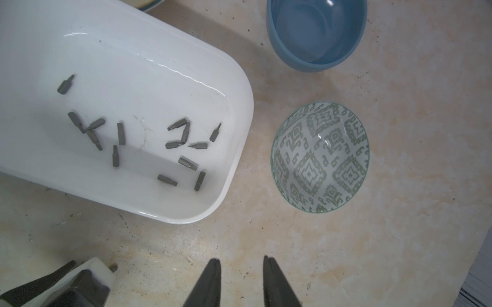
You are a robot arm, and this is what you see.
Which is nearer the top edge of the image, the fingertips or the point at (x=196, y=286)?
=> The fingertips
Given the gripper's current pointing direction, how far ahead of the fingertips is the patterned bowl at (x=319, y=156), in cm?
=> 15.6
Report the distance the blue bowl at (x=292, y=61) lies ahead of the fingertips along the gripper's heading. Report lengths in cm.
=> 16.4
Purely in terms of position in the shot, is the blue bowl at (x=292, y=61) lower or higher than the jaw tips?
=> Higher
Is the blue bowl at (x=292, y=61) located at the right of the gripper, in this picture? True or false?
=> True
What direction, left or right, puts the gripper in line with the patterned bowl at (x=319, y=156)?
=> right
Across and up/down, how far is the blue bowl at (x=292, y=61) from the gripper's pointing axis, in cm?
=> 5.1 to the right; 9.4 up
